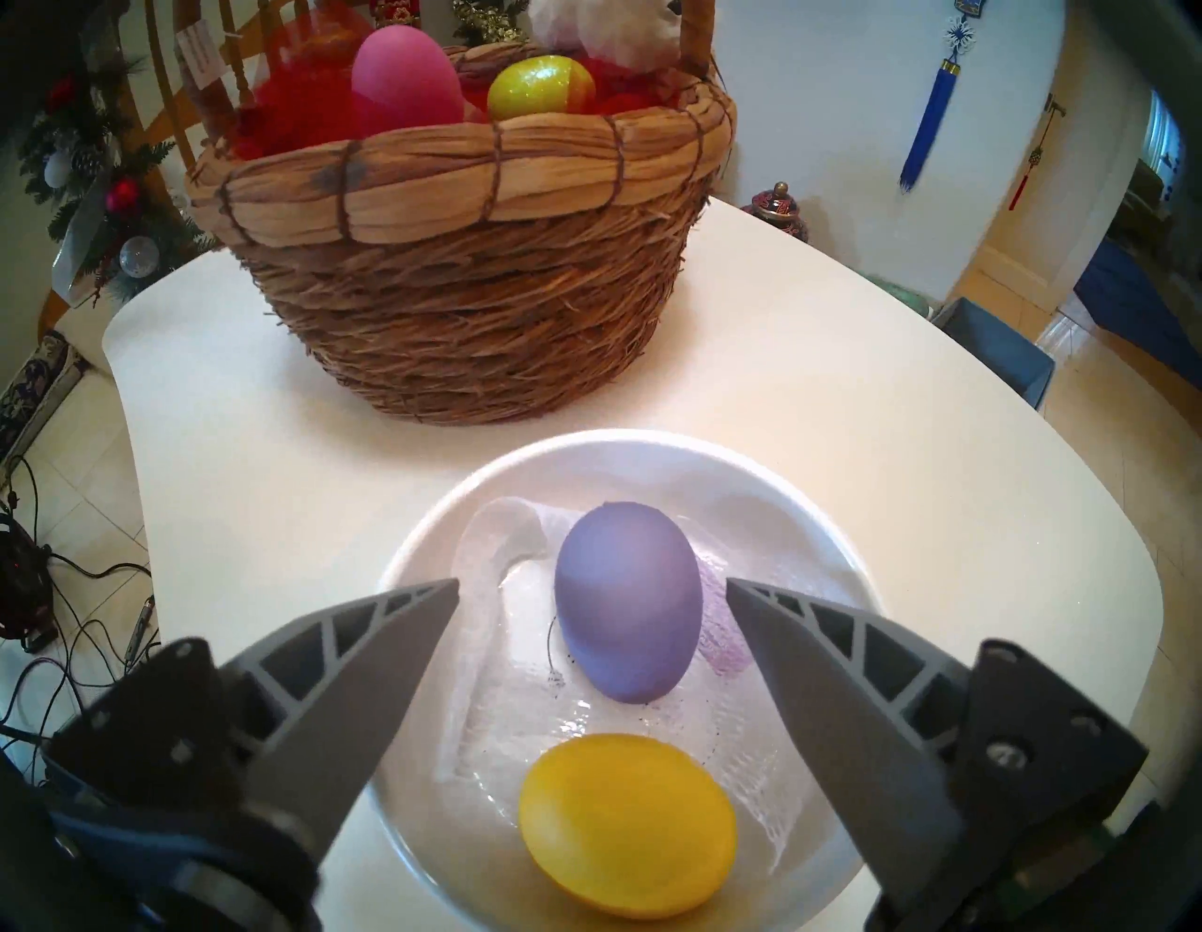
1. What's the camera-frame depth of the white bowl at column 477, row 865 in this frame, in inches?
3.4 in
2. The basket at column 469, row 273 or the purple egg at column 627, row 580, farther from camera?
the basket
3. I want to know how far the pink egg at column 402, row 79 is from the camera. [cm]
13.6 cm
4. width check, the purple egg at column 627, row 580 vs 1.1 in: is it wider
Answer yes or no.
yes
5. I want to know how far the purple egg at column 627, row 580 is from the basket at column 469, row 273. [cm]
10.4 cm
